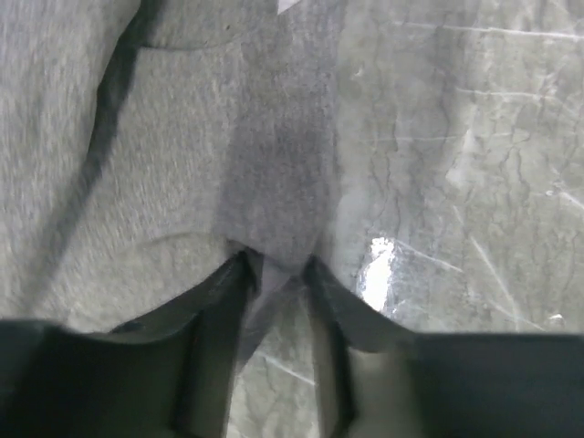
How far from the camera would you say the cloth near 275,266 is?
About 6 in
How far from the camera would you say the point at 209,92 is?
About 5 in
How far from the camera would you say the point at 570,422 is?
About 1 in
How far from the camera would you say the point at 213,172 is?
About 6 in
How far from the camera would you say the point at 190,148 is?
About 6 in
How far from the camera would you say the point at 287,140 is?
About 5 in
